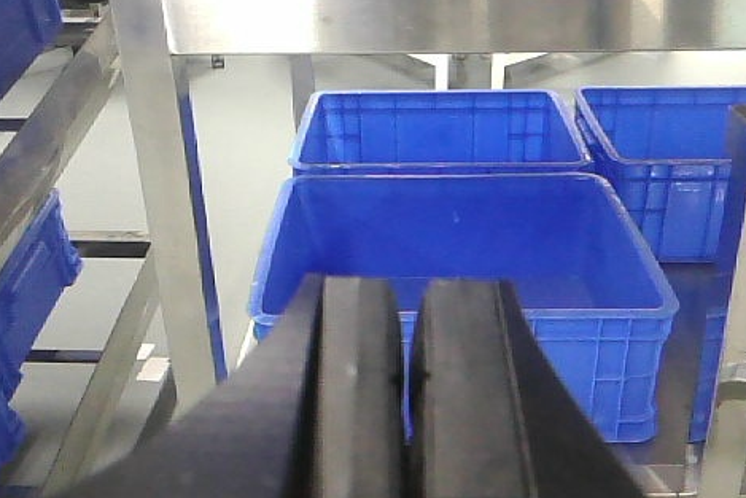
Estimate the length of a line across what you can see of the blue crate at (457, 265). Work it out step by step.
Actual size ≈ 44.6 cm
Endpoints: (276, 212), (668, 328)
Size in pixels = sqrt((668 - 276)^2 + (328 - 212)^2) = 409 px
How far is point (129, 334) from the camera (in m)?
1.181
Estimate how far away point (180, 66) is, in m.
0.587
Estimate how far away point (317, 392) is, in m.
0.090
